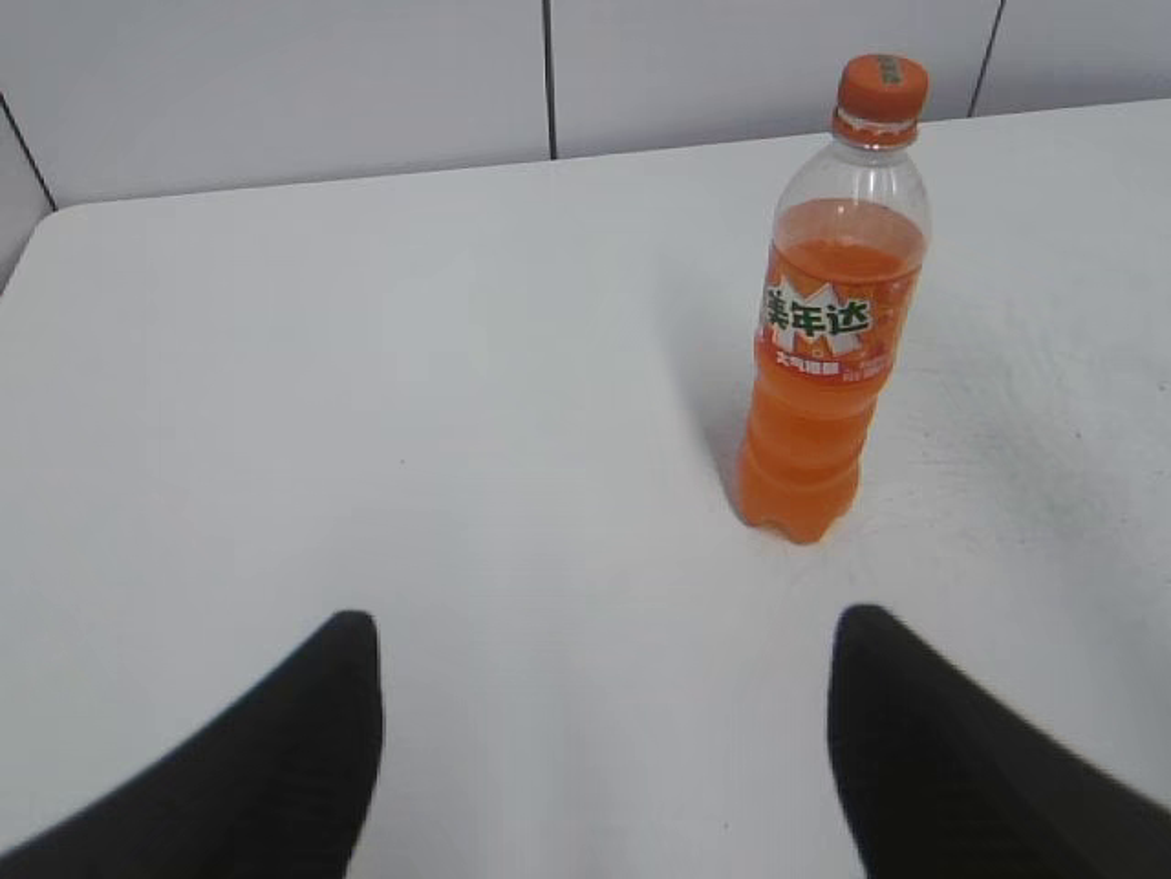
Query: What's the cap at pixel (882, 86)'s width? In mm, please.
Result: It measures about 31 millimetres.
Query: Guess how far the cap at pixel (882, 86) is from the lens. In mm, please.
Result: Estimated at 318 millimetres.
